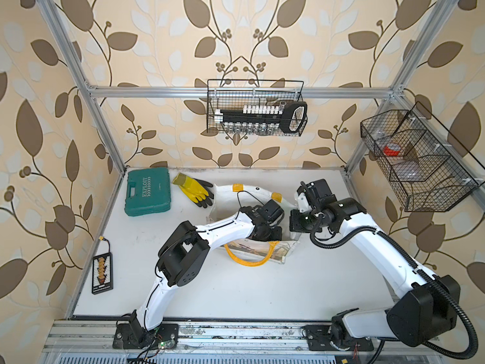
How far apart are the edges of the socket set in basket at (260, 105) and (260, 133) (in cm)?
10.4
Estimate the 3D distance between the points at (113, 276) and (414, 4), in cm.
134.6
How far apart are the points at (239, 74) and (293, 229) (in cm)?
60.1
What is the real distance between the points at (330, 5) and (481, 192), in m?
0.675
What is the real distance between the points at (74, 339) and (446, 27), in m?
1.534
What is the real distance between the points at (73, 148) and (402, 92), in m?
1.253
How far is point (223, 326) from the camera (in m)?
0.781
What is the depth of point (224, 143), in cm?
114.9
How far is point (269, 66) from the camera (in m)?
0.876
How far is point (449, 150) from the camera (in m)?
0.695
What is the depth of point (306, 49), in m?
0.830
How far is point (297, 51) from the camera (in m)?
0.837
